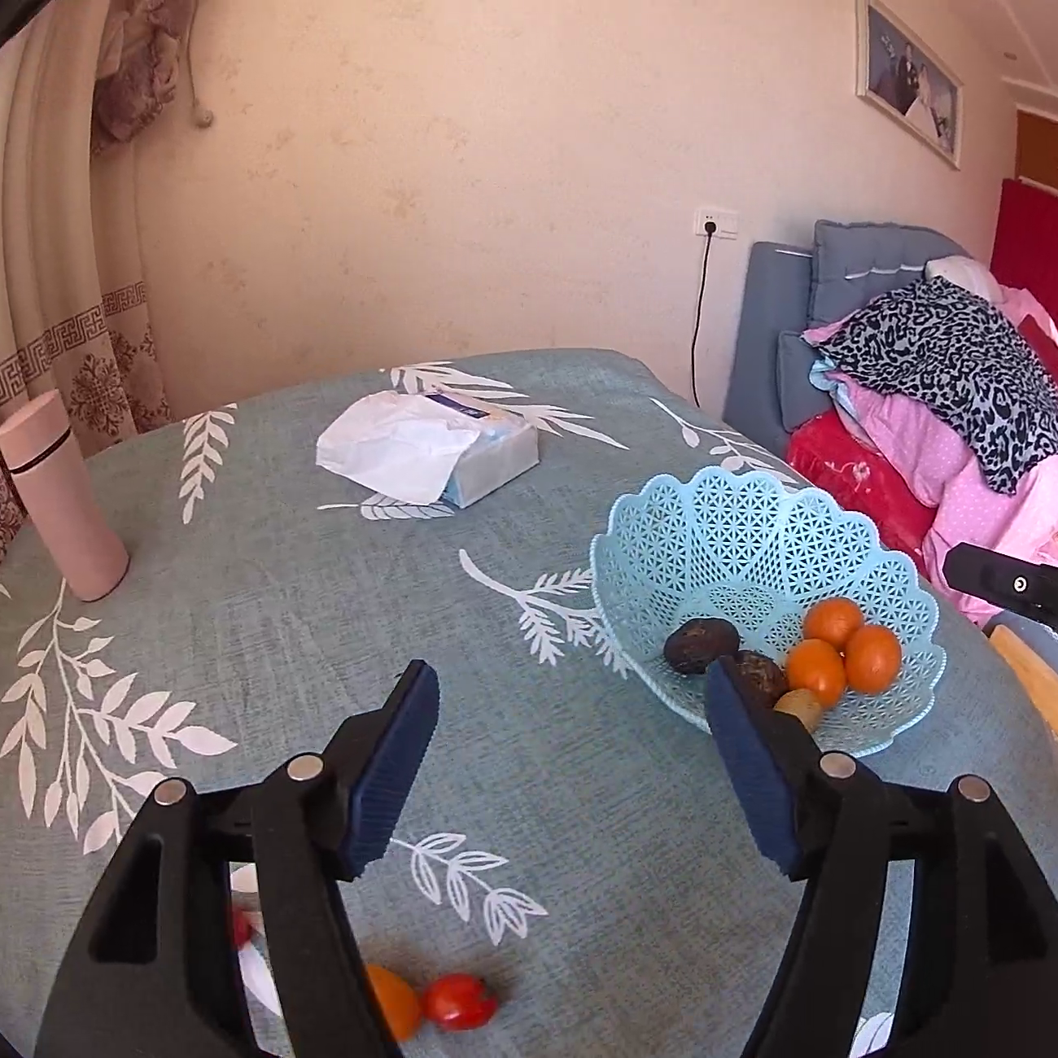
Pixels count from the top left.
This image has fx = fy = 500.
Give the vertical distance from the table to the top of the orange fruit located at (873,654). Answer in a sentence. Measured up from the table, the highest point of the orange fruit located at (873,654) is at 0.051 m.
